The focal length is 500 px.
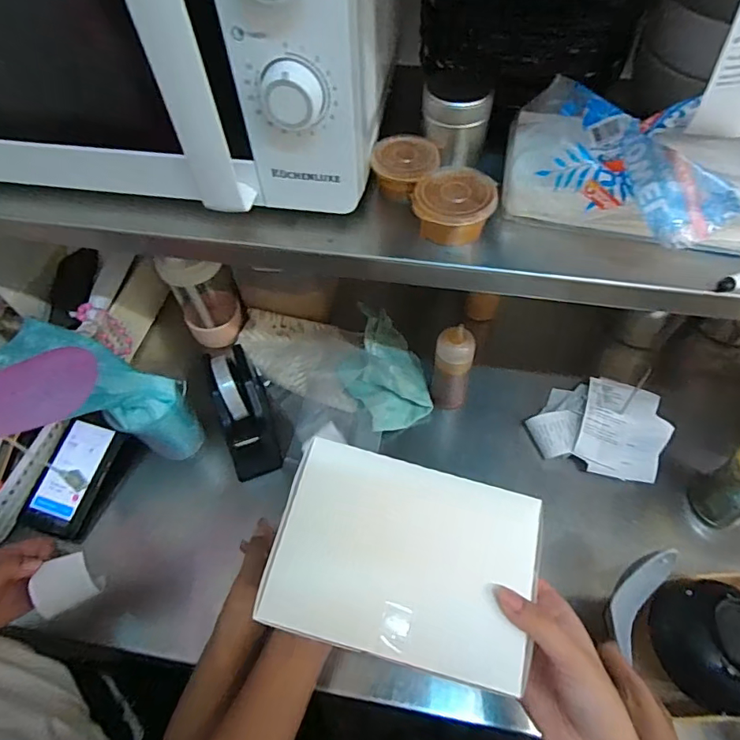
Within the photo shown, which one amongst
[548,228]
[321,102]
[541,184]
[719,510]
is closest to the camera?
[321,102]

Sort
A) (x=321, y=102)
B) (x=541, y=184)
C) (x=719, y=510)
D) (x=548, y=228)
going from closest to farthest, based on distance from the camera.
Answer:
1. (x=321, y=102)
2. (x=541, y=184)
3. (x=548, y=228)
4. (x=719, y=510)

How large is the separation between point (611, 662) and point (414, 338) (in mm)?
530

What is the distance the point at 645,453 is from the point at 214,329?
593mm

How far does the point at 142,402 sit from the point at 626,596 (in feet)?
1.748

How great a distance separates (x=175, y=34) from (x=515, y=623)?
0.424 m

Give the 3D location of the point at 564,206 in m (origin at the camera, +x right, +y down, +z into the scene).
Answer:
(0.150, -0.126, 0.382)

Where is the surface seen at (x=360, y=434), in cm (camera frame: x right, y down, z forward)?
(-1.3, 8.3, 64.0)

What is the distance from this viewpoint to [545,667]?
35.0 cm

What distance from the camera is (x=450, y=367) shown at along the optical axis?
617 mm

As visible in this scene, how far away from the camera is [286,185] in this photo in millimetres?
400

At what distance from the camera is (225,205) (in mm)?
379

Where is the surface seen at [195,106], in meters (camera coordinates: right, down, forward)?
(-0.113, -0.170, 0.319)

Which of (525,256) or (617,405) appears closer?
(525,256)

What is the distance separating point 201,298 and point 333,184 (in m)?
0.350

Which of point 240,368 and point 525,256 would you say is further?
point 240,368

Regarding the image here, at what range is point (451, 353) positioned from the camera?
601mm

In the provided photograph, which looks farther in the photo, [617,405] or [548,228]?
[617,405]

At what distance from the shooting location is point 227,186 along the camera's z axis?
0.368 metres

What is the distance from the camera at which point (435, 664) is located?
34.1cm

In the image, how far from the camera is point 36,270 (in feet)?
2.264

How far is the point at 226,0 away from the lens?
0.967 feet

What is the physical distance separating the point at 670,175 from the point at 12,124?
621 millimetres
